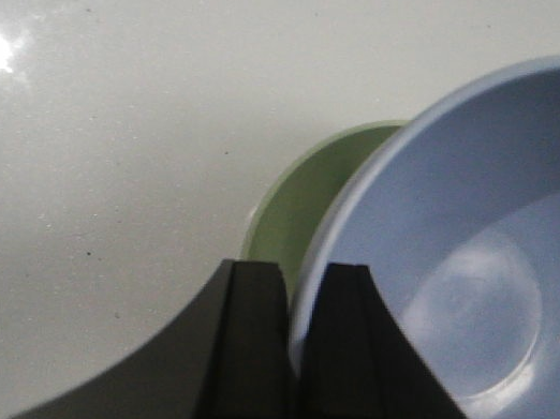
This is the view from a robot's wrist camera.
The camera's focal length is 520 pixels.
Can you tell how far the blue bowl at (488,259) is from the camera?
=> 159 mm
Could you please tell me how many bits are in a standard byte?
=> Eight bits
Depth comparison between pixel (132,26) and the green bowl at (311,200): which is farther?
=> Pixel (132,26)
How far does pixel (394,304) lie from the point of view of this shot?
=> 156 mm
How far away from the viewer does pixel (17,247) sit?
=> 248 mm
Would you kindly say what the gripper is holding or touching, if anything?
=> The gripper is holding the rim of a light blue bowl.
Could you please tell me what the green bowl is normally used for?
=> It is normally used for holding or serving food.
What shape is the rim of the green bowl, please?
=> Round and curved
